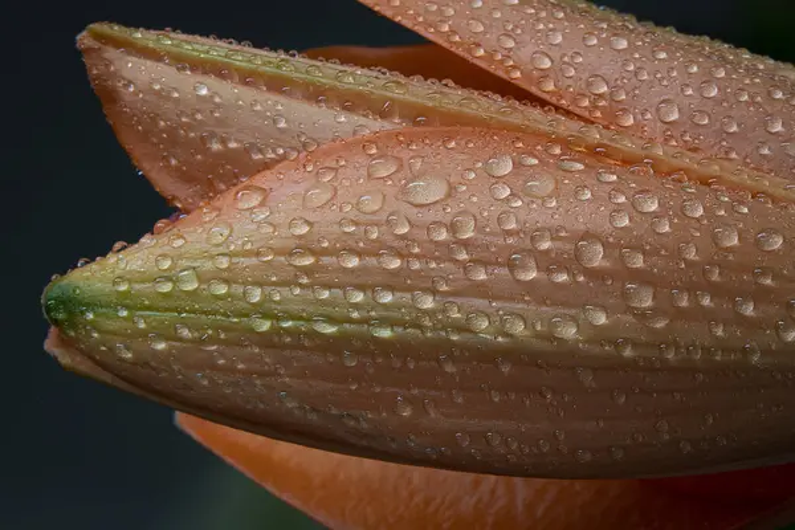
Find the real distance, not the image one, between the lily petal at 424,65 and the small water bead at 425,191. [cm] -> Around 2.1 centimetres.
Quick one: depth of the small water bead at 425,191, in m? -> Around 0.071 metres.
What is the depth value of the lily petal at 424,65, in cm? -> Around 9.0 centimetres.
